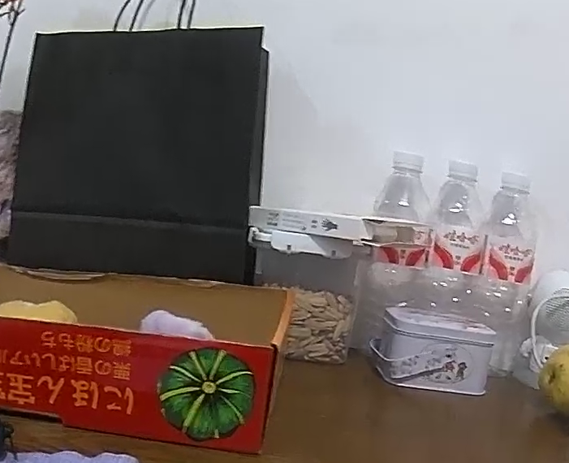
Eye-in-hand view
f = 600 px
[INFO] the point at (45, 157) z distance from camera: 23.8 in
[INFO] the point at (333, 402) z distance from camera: 19.0 in
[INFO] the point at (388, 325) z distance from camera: 23.1 in
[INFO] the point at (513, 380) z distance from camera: 24.7 in
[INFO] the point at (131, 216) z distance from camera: 23.5 in
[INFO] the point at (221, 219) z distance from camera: 23.0 in
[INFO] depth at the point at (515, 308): 25.2 in
